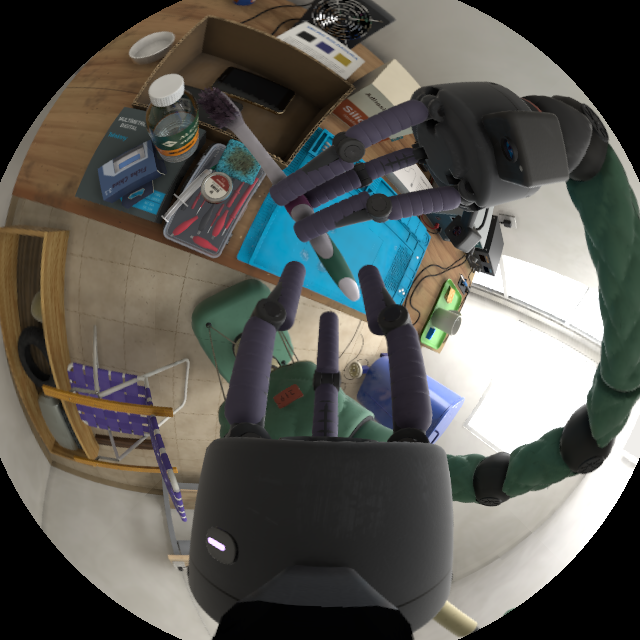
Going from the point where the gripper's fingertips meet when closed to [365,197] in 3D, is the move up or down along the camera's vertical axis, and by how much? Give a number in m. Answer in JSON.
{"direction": "up", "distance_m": 0.052}

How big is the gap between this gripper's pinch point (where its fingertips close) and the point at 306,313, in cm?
120.5

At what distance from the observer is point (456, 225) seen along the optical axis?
0.144m

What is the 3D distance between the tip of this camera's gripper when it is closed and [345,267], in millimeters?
31

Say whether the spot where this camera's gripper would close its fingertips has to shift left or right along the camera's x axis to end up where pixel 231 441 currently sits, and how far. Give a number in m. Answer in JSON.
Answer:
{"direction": "left", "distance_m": 0.027}

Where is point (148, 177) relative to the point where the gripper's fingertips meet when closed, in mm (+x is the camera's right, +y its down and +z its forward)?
(-222, -166, 27)

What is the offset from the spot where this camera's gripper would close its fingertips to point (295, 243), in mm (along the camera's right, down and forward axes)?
(-51, -124, 228)

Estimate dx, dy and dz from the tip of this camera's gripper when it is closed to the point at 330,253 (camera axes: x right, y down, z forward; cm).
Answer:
(0.0, -3.1, 0.6)

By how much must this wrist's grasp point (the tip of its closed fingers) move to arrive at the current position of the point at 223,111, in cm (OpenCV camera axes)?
(-6.0, -10.1, -6.4)

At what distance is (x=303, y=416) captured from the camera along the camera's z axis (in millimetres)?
412

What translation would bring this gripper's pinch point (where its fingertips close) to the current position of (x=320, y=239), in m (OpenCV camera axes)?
(-0.006, -0.039, -0.001)

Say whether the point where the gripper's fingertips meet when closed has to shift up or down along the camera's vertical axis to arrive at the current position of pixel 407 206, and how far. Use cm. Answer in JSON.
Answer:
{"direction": "up", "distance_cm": 4.6}

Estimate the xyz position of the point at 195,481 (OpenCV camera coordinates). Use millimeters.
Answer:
(-1242, 1611, 1391)

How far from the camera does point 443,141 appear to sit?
0.065 m

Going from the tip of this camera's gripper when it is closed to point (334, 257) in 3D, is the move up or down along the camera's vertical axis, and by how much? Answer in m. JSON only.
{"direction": "up", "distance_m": 0.029}

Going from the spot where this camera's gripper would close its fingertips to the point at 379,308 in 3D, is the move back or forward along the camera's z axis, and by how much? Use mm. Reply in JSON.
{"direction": "back", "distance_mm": 35}

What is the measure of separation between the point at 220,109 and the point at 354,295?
0.158 metres

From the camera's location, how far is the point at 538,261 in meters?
0.655
